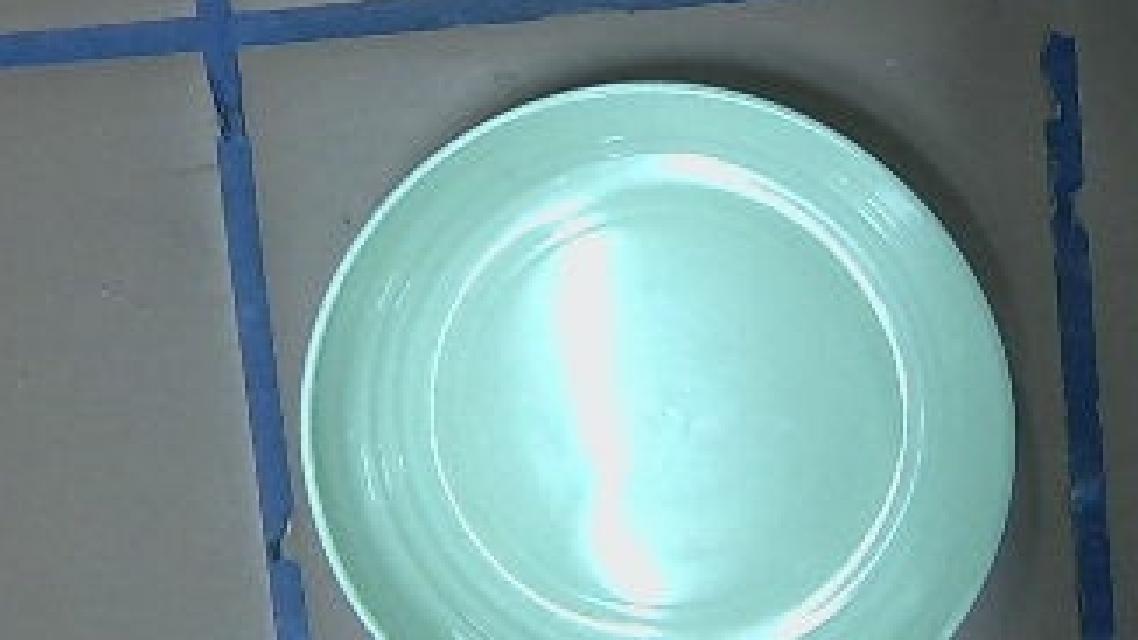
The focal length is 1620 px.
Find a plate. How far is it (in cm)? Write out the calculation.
Pixel: (656, 438)
Edges: (299, 433), (1013, 433)
Span in pixels = 1013 - 299 = 714 px
Physical span: about 20.8 cm
Distance = focal length * physical span / span in pixels = 1620 * 20.8 / 714 = 47.2 cm
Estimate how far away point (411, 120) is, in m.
0.478
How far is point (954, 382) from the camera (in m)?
0.473
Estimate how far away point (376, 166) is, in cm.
48.0
